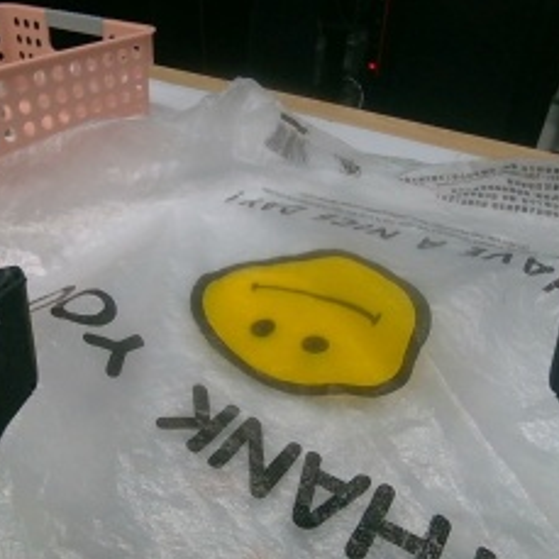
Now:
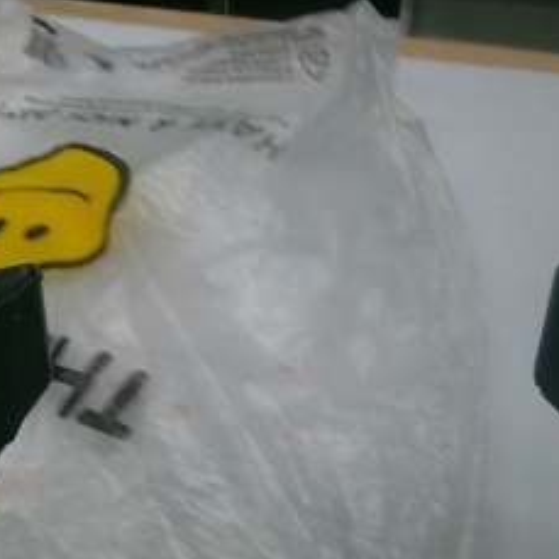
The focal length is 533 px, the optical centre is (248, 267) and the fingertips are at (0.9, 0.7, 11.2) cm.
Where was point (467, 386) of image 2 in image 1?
out of view
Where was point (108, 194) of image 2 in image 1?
[397, 316]
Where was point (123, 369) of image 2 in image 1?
[464, 541]
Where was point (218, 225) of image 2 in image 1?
[521, 373]
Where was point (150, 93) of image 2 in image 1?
[401, 206]
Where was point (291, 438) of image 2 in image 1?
out of view
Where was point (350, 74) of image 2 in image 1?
out of view
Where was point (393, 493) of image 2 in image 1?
out of view
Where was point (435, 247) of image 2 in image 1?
out of view
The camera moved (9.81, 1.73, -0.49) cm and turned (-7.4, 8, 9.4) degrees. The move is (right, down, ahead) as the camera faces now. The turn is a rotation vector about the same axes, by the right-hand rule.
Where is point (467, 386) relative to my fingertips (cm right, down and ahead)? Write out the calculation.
In image 1: out of view, so can't triangulate
Depth by eye ~ 17.8 cm
Right of the camera = (x - centre x) * depth / focal length = (467 - 248) * 17.8 / 533 = 7.3 cm
Down from the camera = (y - centre y) * depth / focal length = (386 - 267) * 17.8 / 533 = 4.0 cm
Offset = (right, down, depth) - fingertips = (7.3, 4.0, 17.8) - (0.9, 0.7, 11.2) = (6.4, 3.3, 6.6) cm
Between the fingers? no
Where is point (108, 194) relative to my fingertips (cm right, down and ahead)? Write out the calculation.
In image 1: (397, 316)
Lens distortion: small
With the camera's turn undone = (397, 316) rotated by (7.4, -8, -9.4) degrees = (320, 229)
Shift in x = 320 - 108 = 212 px
Pixels from centre = 320 - 248 = 72 px
Depth = (focal length * move right - pixels from centre * move ahead) / shift = (533 * 9.81 - 72 * (-0.49)) / 212 = (5228.73 - (-35.28)) / 212 = 5264.01 / 212 = 24.8 cm
Right of the camera = (x - centre x) * depth / focal length = (108 - 248) * 24.8 / 533 = -6.5 cm
Down from the camera = (y - centre y) * depth / focal length = (194 - 267) * 24.8 / 533 = -3.4 cm
Offset = (right, down, depth) - fingertips = (-6.5, -3.4, 24.8) - (0.9, 0.7, 11.2) = (-7.4, -4.1, 13.6) cm
Between the fingers? no
